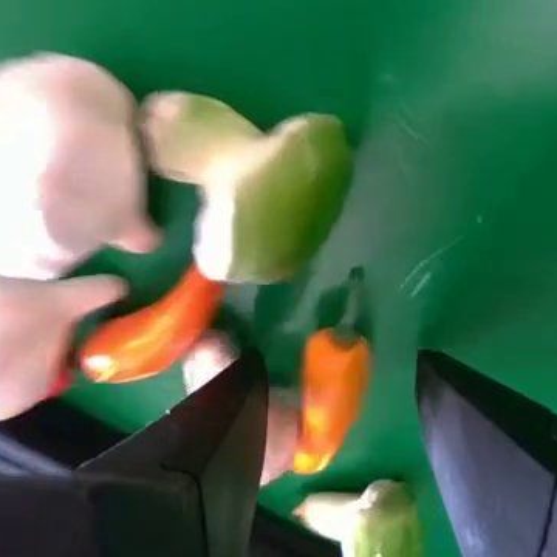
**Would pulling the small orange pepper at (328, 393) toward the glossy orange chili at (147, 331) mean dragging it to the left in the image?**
yes

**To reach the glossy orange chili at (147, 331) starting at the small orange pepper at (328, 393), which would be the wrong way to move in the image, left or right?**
right

